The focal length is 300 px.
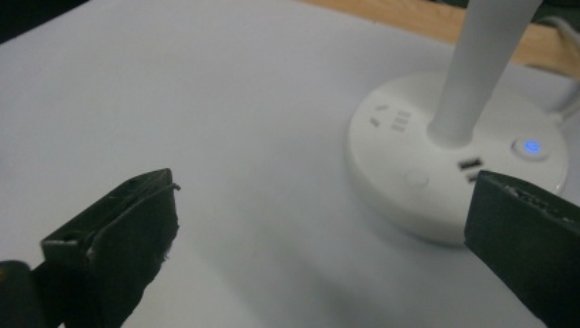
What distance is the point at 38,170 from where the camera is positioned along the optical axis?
24.3cm

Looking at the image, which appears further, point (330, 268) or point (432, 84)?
point (432, 84)

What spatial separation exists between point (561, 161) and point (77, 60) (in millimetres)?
440

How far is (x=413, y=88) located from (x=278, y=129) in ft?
0.33

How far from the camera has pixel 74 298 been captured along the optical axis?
5.7 centimetres

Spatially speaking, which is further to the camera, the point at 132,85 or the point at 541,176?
the point at 132,85

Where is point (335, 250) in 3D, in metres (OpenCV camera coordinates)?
(0.027, 0.050, 0.171)

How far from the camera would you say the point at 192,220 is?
19.6 cm

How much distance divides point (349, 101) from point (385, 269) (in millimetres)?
133

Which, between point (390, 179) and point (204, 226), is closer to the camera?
point (390, 179)

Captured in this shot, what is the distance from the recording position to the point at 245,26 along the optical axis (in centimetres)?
33.0

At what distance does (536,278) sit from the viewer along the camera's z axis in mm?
65

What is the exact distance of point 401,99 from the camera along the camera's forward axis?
0.19 m

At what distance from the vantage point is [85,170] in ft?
0.77

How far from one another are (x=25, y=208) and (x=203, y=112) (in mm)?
151

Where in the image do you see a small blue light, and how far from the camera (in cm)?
(532,146), 15.7 cm

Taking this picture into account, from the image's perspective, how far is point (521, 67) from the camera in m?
0.23

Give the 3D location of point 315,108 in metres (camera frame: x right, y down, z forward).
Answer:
(0.021, -0.045, 0.240)
